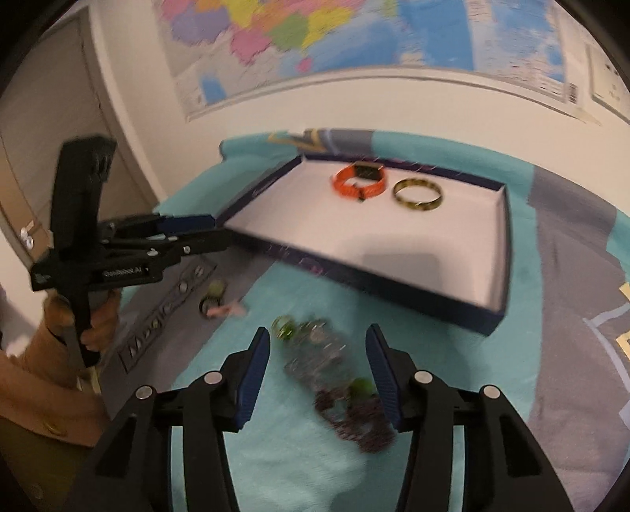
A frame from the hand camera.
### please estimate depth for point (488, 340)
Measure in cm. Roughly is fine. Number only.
14

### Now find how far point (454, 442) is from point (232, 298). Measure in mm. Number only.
216

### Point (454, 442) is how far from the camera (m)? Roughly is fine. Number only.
0.10

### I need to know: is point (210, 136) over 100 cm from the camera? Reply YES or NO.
NO.

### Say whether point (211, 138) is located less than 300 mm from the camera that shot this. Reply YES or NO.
NO.

